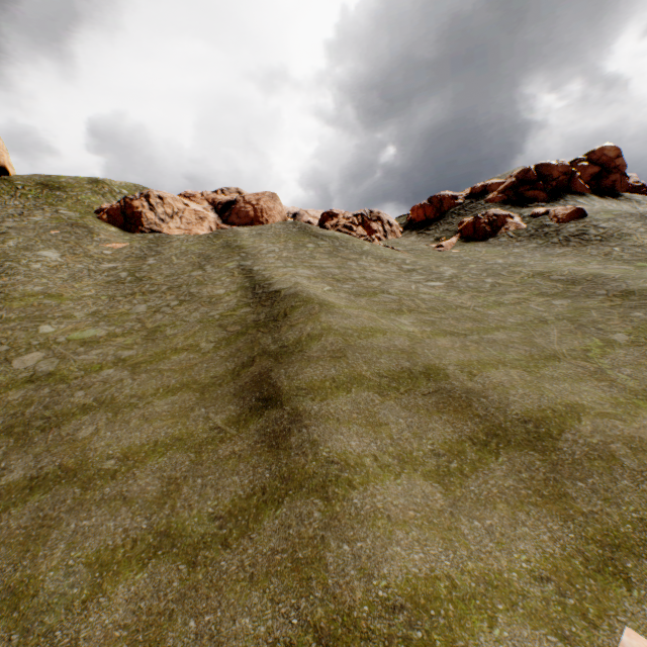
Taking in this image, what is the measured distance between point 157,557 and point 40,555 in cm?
286

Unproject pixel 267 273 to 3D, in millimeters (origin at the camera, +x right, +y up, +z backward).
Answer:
(-4181, 3729, -24109)

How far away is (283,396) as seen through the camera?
10.7 metres

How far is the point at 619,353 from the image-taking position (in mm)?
13617

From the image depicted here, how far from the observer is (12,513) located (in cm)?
846

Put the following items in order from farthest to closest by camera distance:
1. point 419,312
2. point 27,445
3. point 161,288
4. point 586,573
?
1. point 161,288
2. point 419,312
3. point 27,445
4. point 586,573

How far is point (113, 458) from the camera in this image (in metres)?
9.70

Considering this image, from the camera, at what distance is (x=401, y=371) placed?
12.2 m

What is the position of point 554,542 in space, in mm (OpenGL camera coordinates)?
(4926, -4667, -6898)

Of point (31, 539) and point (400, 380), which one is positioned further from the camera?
point (400, 380)

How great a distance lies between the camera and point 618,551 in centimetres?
661

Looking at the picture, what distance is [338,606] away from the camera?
559 centimetres

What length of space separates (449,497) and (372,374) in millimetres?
4805

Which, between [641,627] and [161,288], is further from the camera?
[161,288]

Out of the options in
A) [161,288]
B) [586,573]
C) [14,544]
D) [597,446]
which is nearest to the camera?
[586,573]

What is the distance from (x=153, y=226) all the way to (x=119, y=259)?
1212 cm

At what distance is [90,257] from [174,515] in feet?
101

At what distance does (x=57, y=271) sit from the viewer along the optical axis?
25.8m

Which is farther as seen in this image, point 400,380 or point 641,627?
point 400,380

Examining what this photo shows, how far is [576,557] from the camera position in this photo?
21.7 ft

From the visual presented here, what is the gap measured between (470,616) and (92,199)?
64.3 metres

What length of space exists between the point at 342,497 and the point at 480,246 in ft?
114

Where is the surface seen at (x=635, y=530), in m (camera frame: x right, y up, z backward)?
(6.64, -4.40, -6.88)
